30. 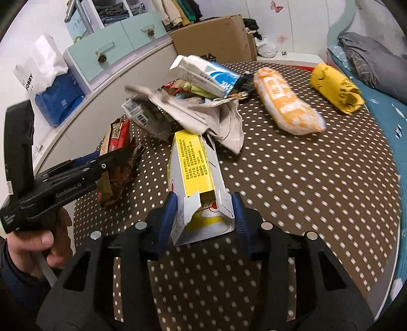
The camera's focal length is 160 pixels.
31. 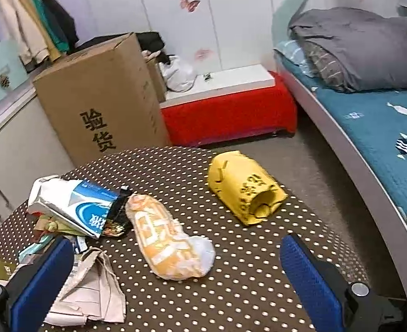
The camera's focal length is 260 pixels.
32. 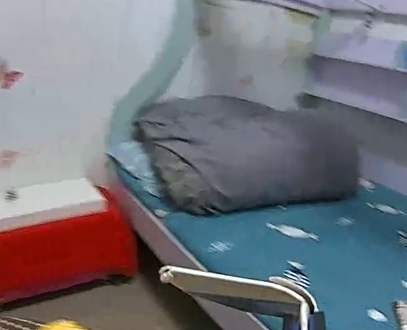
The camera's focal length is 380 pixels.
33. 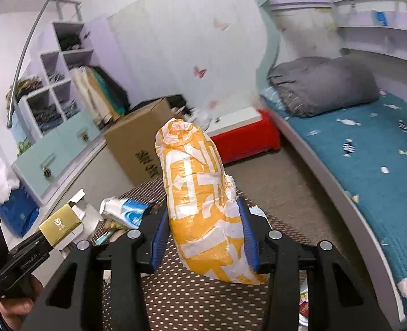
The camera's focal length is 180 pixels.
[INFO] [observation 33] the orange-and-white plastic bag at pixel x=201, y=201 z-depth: 0.099 m
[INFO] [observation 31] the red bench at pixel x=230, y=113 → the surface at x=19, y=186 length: 1.139 m
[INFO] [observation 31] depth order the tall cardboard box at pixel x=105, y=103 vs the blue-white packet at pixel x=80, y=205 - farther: the tall cardboard box
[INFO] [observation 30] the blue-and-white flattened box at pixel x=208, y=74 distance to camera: 0.231 m
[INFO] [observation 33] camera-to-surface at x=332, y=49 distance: 1.192 m
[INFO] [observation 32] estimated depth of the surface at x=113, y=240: 1.495 m
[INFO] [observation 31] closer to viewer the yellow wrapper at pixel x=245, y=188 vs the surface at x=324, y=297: the surface at x=324, y=297
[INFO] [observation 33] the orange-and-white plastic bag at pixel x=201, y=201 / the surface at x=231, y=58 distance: 1.664 m
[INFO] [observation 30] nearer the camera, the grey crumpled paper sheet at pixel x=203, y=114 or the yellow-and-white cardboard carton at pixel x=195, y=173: the yellow-and-white cardboard carton
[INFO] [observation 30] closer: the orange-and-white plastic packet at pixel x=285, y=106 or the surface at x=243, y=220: the surface at x=243, y=220
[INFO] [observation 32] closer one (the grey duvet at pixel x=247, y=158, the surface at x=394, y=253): the surface at x=394, y=253
